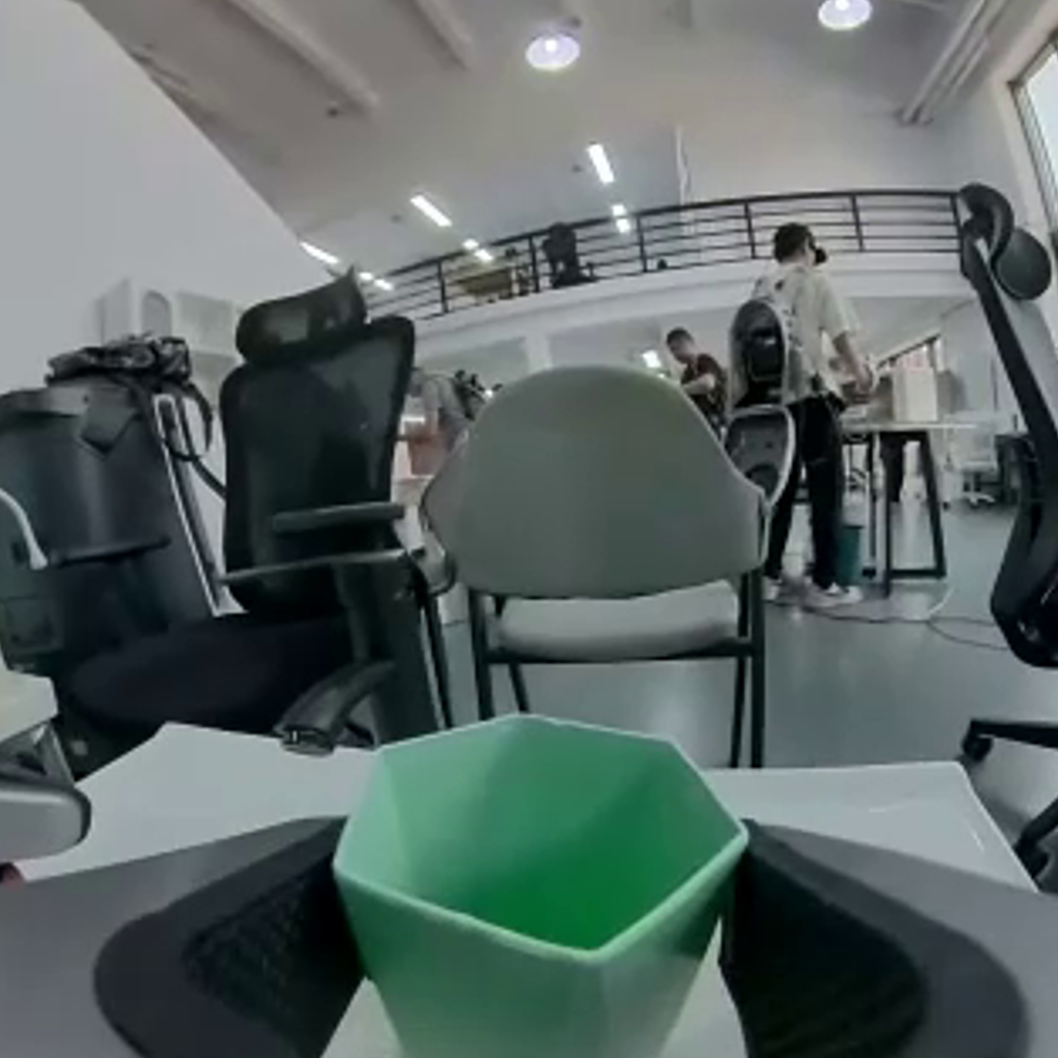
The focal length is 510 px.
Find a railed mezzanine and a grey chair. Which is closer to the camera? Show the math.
Railed mezzanine: at (716, 230), depth ≈ 491.9 cm
Grey chair: at (598, 490), depth ≈ 58.0 cm
Depths: 58.0 < 491.9
Closer: grey chair
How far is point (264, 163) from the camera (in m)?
4.394
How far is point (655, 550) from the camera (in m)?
0.612
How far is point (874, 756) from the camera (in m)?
1.076
